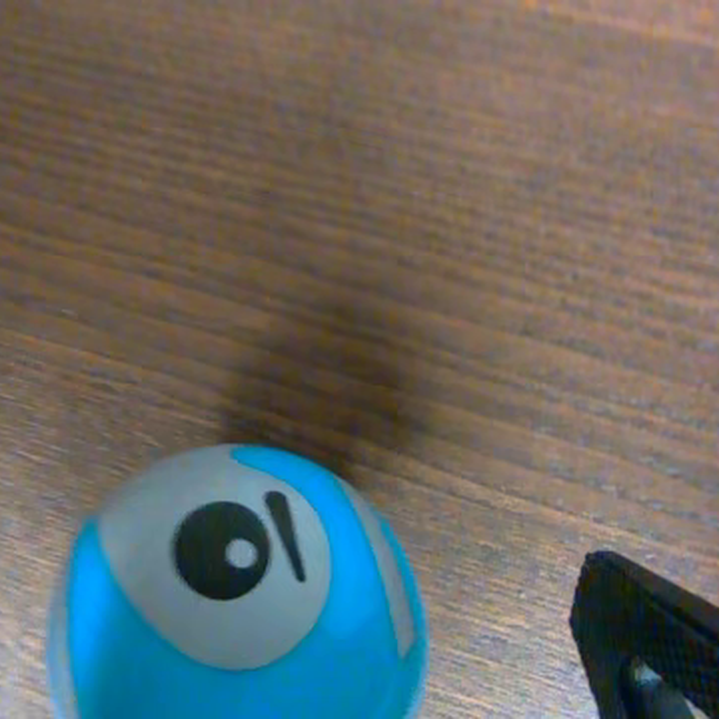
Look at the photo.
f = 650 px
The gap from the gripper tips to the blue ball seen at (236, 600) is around 0.9 cm.
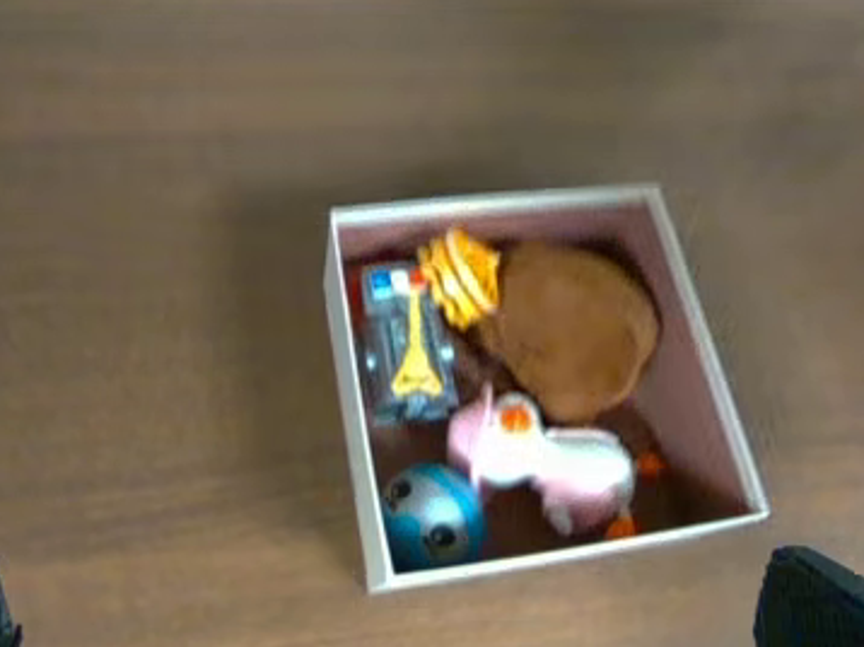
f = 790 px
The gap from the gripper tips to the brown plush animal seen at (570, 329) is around 34.4 cm.
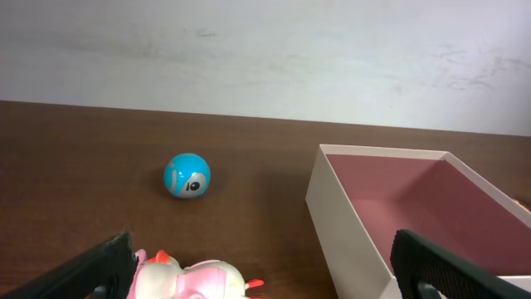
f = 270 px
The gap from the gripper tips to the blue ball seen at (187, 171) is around 25.6 cm.
